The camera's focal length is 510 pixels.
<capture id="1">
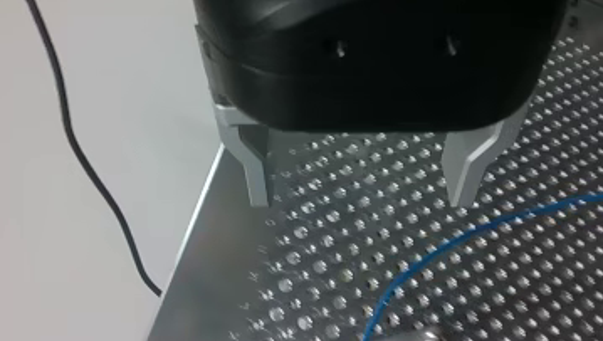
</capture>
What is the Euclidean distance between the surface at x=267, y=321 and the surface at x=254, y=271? 0.034 m.
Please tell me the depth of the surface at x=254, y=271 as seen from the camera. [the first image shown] 0.347 m.
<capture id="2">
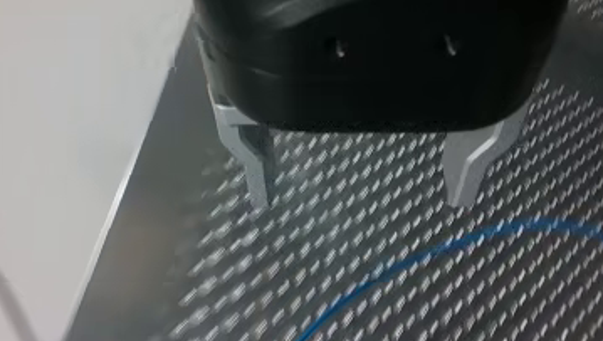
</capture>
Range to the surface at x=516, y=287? 0.417 m.
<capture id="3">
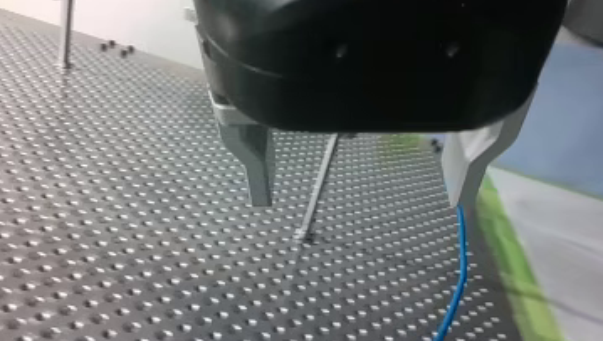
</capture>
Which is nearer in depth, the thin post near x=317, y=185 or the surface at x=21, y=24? The thin post near x=317, y=185.
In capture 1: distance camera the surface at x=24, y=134 0.348 m.
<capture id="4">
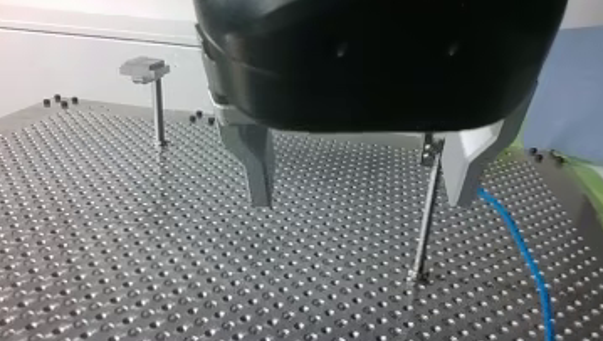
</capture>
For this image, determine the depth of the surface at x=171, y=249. 0.457 m.
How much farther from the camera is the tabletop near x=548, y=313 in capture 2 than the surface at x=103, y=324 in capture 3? 0.099 m.
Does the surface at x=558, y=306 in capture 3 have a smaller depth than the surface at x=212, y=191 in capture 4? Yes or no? Yes.
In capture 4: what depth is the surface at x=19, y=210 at 0.509 m.
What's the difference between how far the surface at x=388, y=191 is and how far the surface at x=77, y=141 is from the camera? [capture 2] 0.059 m.
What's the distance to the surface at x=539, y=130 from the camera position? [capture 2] 0.506 m.
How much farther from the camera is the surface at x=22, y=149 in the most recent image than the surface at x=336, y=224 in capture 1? 0.284 m.
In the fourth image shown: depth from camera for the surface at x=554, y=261 0.476 m.
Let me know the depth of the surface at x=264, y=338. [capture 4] 0.358 m.
